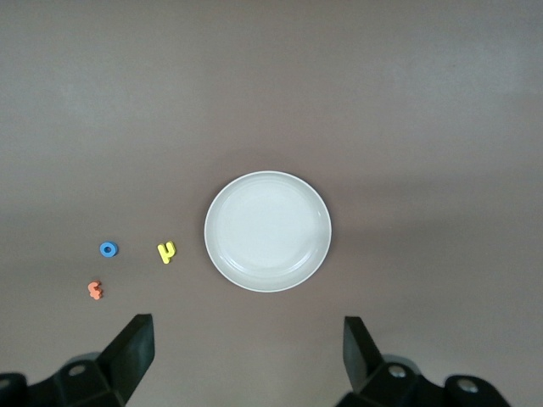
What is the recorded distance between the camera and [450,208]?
1.770ft

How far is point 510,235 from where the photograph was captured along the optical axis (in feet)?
1.818

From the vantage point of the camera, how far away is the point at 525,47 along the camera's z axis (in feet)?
1.605

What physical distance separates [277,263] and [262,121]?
0.230 meters

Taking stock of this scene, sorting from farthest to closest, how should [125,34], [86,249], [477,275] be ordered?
[477,275]
[86,249]
[125,34]

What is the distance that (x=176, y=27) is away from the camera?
1.525 feet

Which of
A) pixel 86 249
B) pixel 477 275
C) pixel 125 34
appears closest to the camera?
pixel 125 34

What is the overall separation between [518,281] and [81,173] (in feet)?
2.478

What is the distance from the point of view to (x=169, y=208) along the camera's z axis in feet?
1.713

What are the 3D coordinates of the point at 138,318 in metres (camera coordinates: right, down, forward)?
(-0.058, 0.049, 0.140)

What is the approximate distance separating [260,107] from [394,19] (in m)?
0.232

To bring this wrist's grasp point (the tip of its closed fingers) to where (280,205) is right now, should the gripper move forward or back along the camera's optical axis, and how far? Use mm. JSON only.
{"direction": "forward", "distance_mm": 361}

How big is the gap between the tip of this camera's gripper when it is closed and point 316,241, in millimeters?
377

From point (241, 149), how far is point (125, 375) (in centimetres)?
41.4

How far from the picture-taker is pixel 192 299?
21.98 inches

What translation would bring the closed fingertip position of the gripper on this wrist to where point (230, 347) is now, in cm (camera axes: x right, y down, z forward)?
(-6.6, 19.3, 41.7)

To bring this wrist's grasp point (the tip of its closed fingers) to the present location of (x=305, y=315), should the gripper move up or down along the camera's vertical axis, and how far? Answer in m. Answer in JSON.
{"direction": "down", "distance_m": 0.133}

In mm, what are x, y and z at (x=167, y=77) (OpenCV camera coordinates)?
(-155, -187, 479)

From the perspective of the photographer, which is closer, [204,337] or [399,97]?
[399,97]

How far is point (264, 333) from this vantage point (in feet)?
1.895

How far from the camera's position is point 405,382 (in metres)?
0.099

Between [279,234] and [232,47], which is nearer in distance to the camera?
[232,47]

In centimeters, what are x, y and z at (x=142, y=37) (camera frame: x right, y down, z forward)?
(-18.7, -23.9, 46.6)

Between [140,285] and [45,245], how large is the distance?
163 mm

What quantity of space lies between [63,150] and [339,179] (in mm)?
429

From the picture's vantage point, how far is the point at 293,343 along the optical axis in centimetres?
58.4
